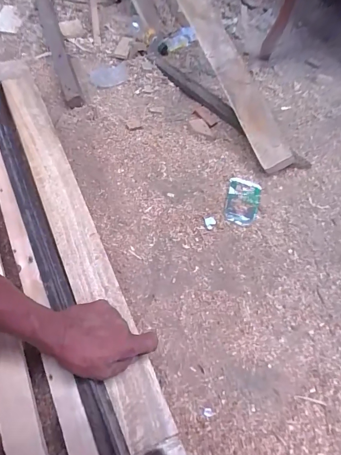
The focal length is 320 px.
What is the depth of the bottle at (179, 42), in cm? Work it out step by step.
Edge pixels: (159, 53), (194, 30)
Physical size ~ 14.0 cm
Size in the image = sqrt((194 - 159)**2 + (53 - 30)**2) = 42 px
Distance from the camera = focal length * physical size / size in the image = 320 * 14.0 / 42 = 106.7 cm
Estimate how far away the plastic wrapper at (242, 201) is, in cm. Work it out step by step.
Edge pixels: (247, 180), (238, 225)
Physical size ~ 10.8 cm
Size in the image = sqrt((247 - 238)**2 + (225 - 180)**2) = 46 px
Distance from the camera = focal length * physical size / size in the image = 320 * 10.8 / 46 = 75.1 cm
